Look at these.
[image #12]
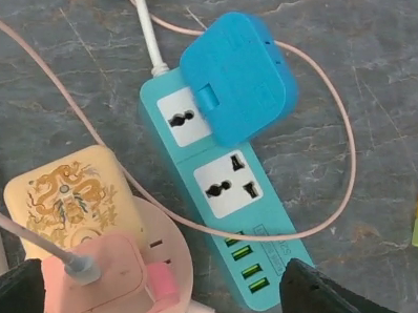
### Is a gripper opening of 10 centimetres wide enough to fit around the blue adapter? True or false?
true

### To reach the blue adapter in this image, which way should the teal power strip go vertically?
up

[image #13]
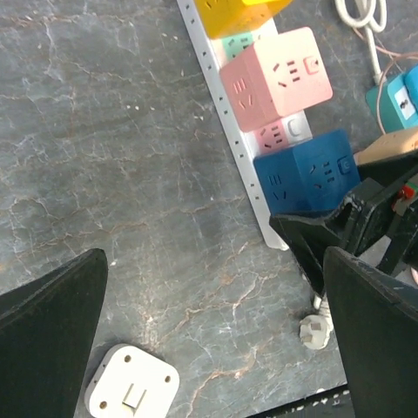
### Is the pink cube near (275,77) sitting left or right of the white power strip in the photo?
right

